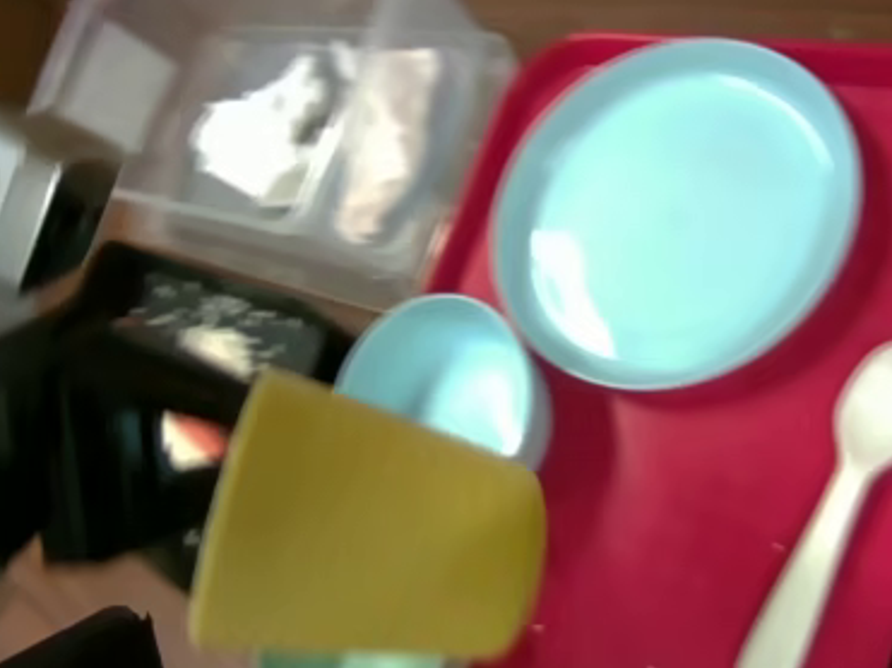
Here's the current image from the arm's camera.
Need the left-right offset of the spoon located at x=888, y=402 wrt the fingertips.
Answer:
I'd say 150 millimeters right.
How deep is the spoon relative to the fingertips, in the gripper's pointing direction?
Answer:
214 millimeters along the approach axis.
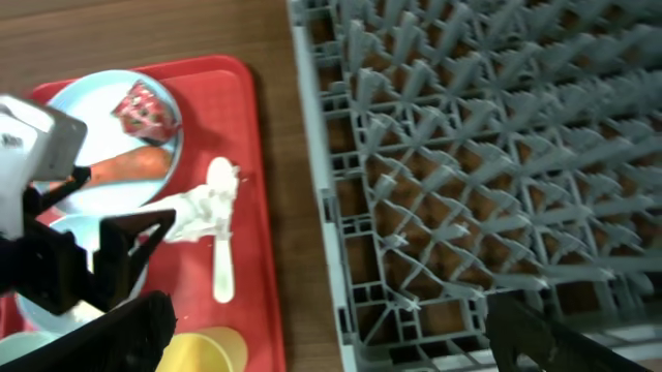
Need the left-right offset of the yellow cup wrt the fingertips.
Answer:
I'd say 133 millimeters left.
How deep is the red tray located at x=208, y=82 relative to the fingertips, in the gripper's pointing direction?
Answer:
361 millimeters along the approach axis.
